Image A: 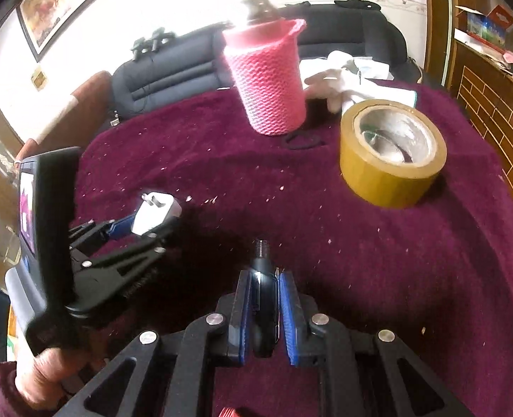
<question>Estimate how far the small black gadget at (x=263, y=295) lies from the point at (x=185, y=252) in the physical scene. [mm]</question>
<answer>126 mm</answer>
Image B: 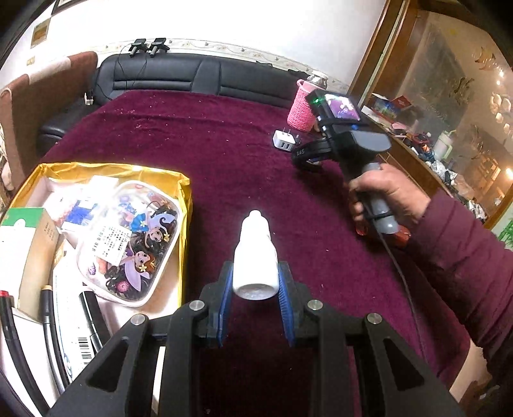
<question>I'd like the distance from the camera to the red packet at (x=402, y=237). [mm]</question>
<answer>284 mm</answer>
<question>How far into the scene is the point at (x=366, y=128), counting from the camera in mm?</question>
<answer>222 mm</answer>
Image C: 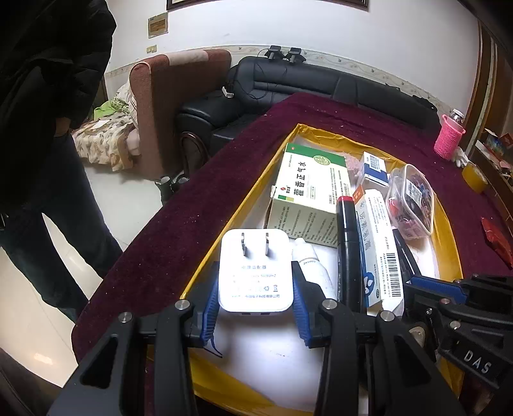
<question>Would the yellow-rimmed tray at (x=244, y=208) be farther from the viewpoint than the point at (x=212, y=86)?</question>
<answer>no</answer>
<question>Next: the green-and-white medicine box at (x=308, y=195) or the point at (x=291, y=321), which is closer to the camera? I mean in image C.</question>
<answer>the point at (x=291, y=321)</answer>
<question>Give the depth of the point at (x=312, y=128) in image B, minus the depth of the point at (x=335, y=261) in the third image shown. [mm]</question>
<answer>368 mm</answer>
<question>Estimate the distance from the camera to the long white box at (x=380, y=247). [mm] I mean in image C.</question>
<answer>139 mm</answer>
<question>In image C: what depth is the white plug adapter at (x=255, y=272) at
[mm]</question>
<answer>104 mm</answer>
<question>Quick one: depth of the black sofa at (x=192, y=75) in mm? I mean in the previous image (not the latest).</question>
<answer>1061 mm</answer>
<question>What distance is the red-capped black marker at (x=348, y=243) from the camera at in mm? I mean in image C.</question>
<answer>121 mm</answer>
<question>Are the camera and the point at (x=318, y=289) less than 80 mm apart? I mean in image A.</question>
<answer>no</answer>
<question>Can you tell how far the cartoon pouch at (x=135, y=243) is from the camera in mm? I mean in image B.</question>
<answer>125 mm</answer>
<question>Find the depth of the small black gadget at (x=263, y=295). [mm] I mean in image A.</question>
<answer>106 mm</answer>
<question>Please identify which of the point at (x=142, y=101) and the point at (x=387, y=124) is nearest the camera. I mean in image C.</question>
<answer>the point at (x=387, y=124)</answer>
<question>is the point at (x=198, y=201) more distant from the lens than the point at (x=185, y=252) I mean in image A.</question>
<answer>yes</answer>
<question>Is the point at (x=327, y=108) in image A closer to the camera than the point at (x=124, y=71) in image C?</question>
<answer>yes</answer>
